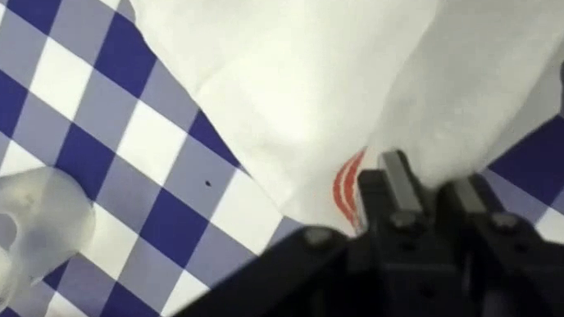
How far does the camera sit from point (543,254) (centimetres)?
12

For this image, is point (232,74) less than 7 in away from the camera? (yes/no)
No.

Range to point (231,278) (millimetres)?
109

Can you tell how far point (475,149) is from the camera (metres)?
0.16

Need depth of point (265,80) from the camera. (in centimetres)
35

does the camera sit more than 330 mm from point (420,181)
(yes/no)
No.

